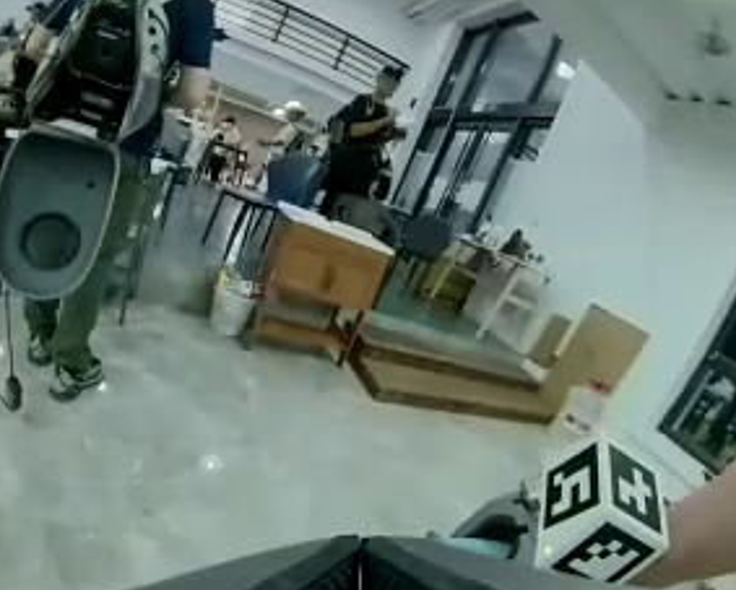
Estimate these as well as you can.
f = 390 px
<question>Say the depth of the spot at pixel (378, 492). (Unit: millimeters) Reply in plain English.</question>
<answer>The camera is separated from the spot at pixel (378, 492) by 1360 mm.</answer>
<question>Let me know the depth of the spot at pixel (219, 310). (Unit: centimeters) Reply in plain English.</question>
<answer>In this image, the depth of the spot at pixel (219, 310) is roughly 203.5 cm.</answer>
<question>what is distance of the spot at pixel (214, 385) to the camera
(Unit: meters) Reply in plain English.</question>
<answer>From where the picture was taken, the spot at pixel (214, 385) is about 1.590 m away.</answer>
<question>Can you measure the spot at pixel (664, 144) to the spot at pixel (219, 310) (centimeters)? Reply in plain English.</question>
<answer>Measured in 3D, the distance from the spot at pixel (664, 144) to the spot at pixel (219, 310) is 356.3 cm.</answer>
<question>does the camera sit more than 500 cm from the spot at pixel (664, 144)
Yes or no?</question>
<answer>no</answer>
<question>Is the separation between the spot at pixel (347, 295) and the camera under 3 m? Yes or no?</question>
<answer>yes</answer>
